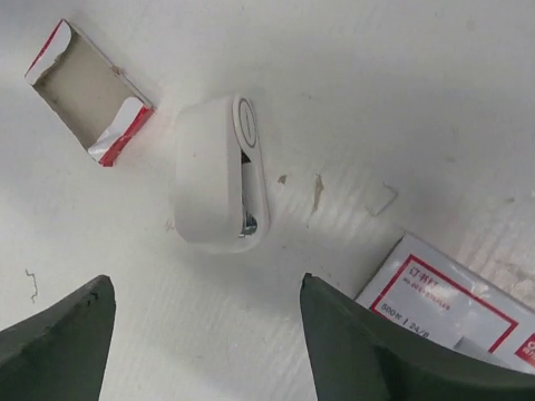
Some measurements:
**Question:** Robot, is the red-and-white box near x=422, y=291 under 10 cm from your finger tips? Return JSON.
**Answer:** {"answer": true}

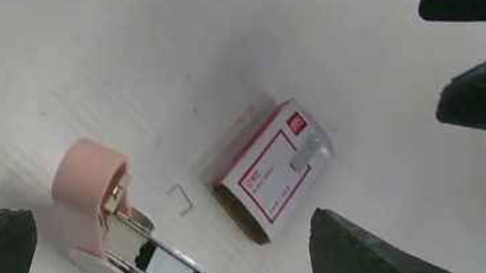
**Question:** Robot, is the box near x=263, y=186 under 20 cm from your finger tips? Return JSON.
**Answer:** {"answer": true}

